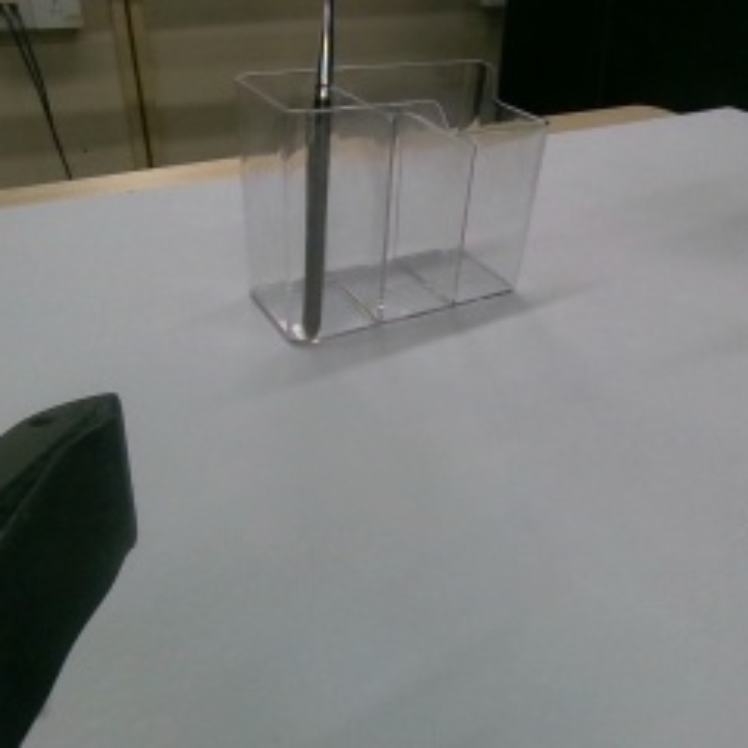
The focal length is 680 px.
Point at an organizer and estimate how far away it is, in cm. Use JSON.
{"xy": [437, 148], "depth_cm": 27.4}
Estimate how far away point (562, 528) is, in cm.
22.0
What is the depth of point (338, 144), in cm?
25.1
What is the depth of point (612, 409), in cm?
27.3
